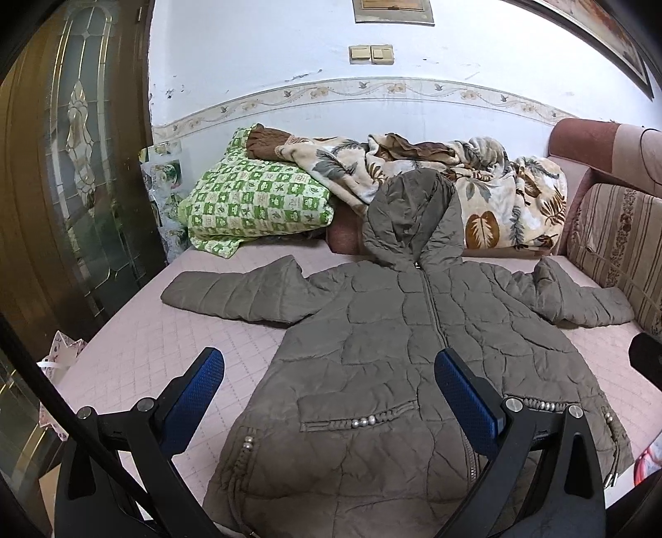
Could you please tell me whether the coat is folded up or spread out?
The coat is spread out.
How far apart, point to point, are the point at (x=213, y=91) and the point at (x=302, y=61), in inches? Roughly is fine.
That's roughly 16 inches.
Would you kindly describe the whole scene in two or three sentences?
A grey-brown quilted coat lies on a pale pink quilted surface, with a green and white patterned pillow or bundle and a leaf-print blanket behind it. The wall is white with a decorative border and a light switch, and a brown door with decorative glass is on the left. Black gripper fingers with blue pads reach in from the bottom of the view.
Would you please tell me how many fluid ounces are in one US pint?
16 US fluid ounces
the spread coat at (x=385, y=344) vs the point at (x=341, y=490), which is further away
I think the spread coat at (x=385, y=344).
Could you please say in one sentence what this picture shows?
A quilted, hooded coat is laid out on a sofa or bed with a pink quilted cover, with black gripper fingers in the foreground.
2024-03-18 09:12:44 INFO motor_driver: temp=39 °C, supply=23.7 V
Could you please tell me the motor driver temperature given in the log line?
39 °C
